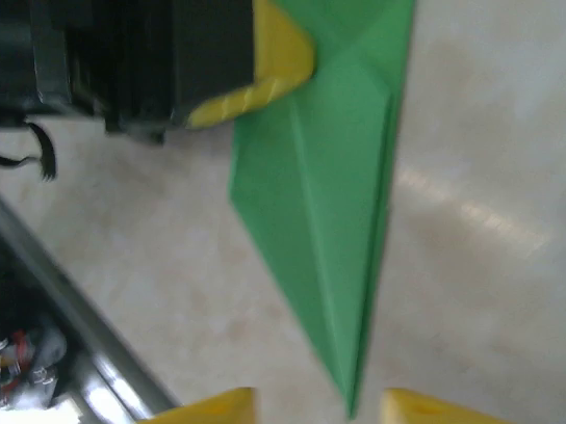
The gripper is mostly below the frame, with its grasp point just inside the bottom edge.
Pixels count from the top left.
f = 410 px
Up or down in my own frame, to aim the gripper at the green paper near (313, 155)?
up
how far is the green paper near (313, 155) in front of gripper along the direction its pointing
0.127 meters
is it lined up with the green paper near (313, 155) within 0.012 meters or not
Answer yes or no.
no
